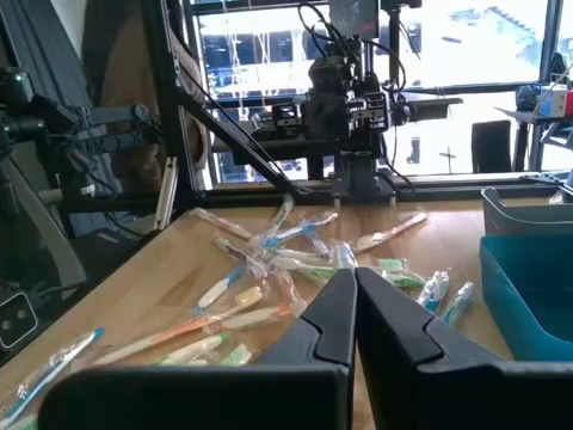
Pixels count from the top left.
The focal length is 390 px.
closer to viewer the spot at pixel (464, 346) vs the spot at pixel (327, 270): spot at pixel (464, 346)
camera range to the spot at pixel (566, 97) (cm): 197.9
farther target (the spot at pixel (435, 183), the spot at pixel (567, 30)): spot at pixel (567, 30)
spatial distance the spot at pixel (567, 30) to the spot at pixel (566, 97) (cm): 147.7
